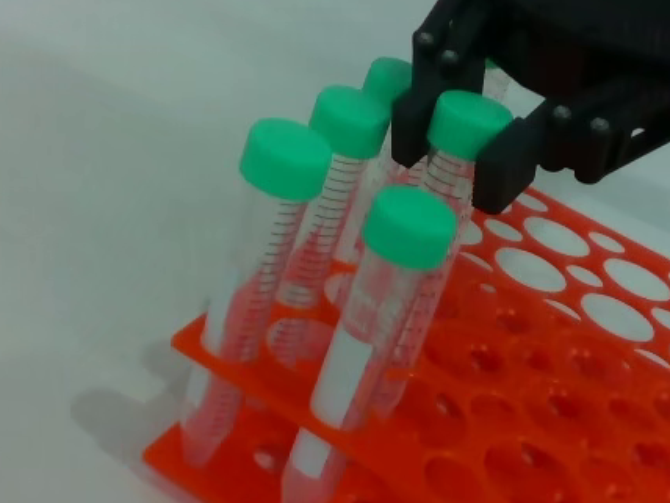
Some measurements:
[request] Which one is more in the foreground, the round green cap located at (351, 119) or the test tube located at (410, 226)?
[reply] The test tube.
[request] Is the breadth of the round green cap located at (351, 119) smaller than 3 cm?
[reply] Yes.
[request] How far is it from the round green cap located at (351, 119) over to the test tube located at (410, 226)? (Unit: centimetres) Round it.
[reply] Approx. 5 cm.
